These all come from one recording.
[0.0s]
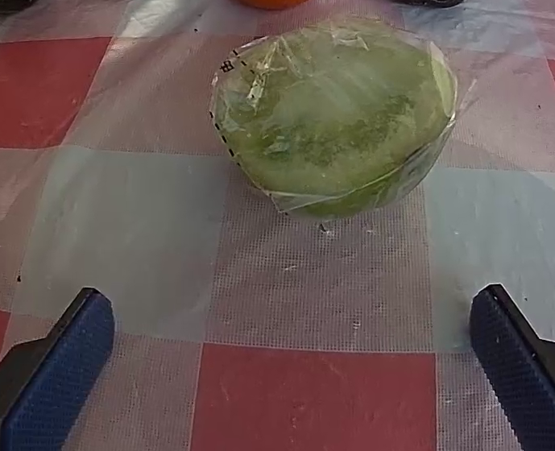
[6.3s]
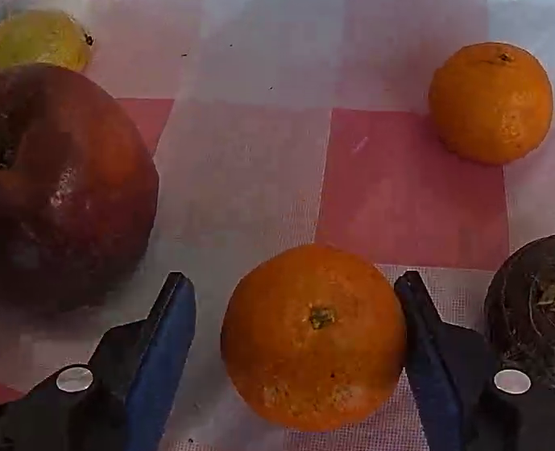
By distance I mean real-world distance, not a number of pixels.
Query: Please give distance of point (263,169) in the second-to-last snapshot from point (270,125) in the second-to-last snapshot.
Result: 1.2 cm
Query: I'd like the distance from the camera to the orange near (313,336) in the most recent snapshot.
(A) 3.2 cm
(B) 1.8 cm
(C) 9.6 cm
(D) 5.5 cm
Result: C
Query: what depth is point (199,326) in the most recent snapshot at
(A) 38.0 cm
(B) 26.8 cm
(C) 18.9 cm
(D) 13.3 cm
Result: D
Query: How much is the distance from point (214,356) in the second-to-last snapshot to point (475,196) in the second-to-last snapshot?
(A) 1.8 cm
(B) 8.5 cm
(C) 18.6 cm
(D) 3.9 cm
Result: B
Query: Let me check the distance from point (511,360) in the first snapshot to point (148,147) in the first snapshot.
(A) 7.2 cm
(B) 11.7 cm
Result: B
